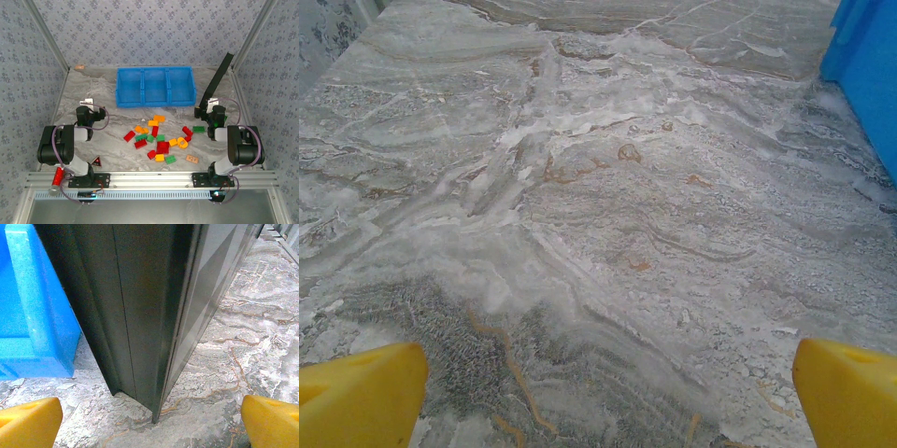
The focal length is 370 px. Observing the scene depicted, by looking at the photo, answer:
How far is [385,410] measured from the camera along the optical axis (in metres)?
0.08

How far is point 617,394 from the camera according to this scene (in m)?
0.14

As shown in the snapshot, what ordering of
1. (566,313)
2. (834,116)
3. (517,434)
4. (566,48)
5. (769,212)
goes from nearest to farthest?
(517,434) → (566,313) → (769,212) → (834,116) → (566,48)

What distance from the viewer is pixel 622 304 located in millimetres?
159

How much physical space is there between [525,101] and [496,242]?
114 millimetres

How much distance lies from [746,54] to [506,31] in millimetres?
195

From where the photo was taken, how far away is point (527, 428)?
13.2 centimetres

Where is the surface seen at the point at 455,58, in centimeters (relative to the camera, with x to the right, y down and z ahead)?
(-11.5, -13.0, 28.4)

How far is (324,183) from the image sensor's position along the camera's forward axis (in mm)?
208

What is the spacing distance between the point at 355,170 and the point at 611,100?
16.3cm

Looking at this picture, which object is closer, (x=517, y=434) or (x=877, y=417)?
(x=877, y=417)

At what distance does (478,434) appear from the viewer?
0.431ft

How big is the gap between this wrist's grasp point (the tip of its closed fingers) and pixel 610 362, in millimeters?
56

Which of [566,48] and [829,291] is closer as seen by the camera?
[829,291]

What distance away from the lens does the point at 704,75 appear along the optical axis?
0.26 meters

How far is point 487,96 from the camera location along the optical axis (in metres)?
0.25

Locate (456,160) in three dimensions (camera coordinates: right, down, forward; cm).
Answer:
(-8.6, -3.8, 21.6)

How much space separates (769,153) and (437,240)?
7.41 inches

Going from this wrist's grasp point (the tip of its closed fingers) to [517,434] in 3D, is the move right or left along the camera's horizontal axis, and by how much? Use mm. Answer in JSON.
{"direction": "left", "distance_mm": 32}

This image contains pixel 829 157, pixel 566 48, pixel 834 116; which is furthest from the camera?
pixel 566 48

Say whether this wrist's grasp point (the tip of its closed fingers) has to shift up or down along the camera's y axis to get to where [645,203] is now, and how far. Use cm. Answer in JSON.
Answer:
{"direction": "up", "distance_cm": 4.6}

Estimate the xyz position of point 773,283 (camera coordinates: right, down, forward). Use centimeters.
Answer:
(7.7, 2.6, 16.4)

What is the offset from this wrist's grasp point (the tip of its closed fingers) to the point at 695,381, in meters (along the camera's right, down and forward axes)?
(0.034, 0.026, 0.047)

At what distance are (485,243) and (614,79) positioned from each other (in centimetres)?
15.3

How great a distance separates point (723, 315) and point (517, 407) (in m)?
0.09

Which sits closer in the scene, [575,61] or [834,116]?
[834,116]

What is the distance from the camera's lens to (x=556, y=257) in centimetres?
17.4
